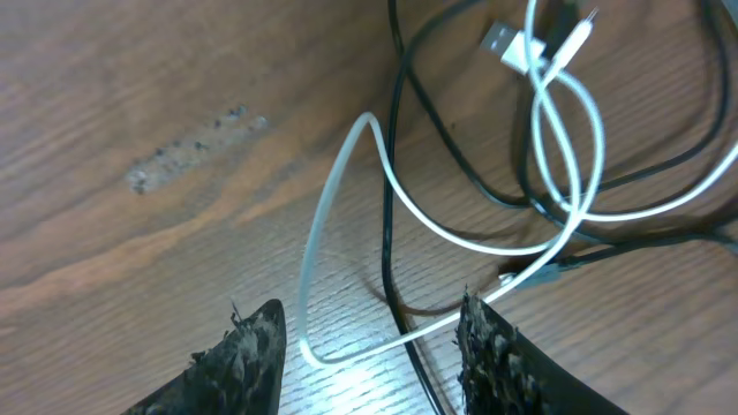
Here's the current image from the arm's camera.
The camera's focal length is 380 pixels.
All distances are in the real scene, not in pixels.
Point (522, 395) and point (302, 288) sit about 14.0 centimeters from each other.
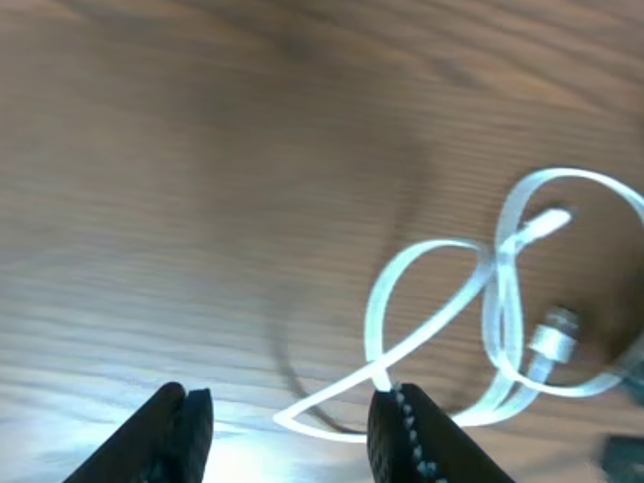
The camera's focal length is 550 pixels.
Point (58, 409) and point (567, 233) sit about 26.7 centimeters from each other.
